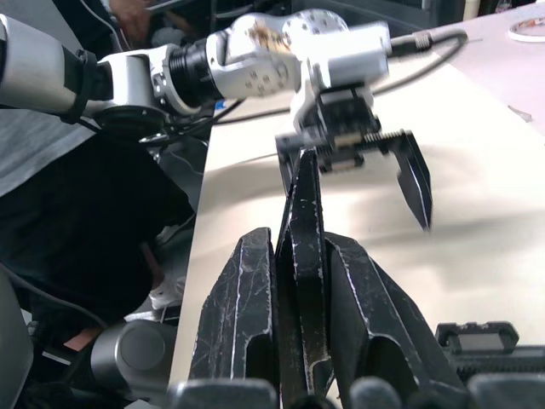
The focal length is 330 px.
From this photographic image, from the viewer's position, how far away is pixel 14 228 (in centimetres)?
58.2

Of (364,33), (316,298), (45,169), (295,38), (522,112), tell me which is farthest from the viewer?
(45,169)

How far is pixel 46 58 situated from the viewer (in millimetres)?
268

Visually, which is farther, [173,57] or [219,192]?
[219,192]

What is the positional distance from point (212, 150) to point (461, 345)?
15.03 inches

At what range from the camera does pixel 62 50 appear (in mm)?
287

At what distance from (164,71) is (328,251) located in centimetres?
28.5

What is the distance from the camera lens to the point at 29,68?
0.256 m

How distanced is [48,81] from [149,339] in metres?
0.295

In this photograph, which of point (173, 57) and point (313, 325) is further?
point (173, 57)

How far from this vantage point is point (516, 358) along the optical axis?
150 mm

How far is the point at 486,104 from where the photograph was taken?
416 mm

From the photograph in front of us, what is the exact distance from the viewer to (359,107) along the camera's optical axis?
23.0 cm

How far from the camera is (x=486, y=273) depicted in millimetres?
249

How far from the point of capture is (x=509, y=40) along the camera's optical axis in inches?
21.22

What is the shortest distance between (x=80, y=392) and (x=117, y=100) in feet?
1.013

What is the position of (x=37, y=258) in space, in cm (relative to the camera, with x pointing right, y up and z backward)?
(-43.2, -9.9, -60.9)

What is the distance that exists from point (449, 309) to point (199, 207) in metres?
0.264

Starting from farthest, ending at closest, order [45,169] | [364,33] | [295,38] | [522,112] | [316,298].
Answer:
[45,169] > [522,112] > [295,38] > [364,33] > [316,298]

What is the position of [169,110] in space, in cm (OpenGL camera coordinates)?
(-10.2, 9.2, -32.7)

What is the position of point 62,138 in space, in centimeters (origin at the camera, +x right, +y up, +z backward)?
(-42.0, 13.1, -66.3)

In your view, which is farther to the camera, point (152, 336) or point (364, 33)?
point (152, 336)

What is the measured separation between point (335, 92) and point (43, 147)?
0.650m
